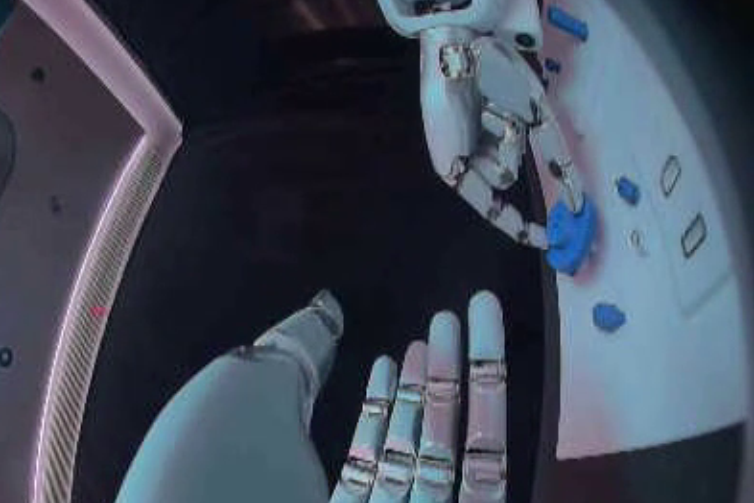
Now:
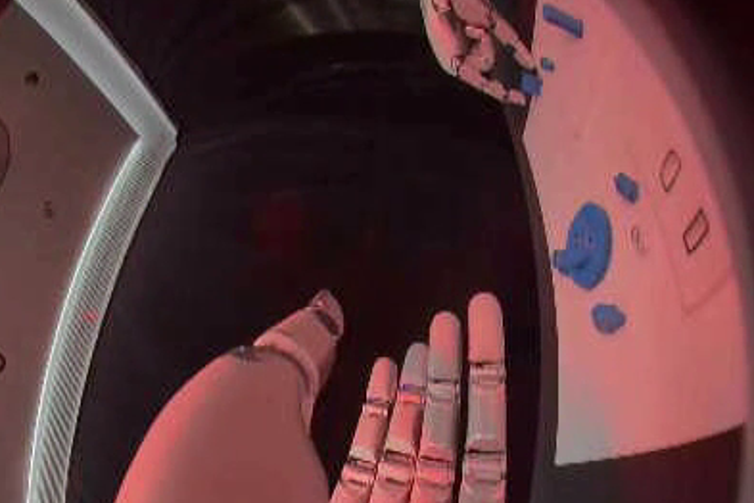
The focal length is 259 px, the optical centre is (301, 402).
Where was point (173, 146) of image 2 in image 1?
[178, 143]
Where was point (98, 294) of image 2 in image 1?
[104, 291]
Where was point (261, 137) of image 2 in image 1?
[265, 134]
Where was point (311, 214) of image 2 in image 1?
[315, 211]
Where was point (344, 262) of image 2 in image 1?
[348, 259]
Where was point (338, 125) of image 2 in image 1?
[342, 123]
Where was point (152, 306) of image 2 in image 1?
[157, 303]
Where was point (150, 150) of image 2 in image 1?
[155, 146]
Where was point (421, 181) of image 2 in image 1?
[424, 179]
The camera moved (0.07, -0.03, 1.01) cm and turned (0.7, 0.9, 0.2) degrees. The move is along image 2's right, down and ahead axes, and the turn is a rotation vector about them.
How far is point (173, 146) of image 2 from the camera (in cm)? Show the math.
In image 1: (178, 143)
Lens distortion: too large to triangulate
Depth ≈ 134.1 cm
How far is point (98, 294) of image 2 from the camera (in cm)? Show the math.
In image 1: (104, 291)
Lens distortion: too large to triangulate
Depth ≈ 110.6 cm
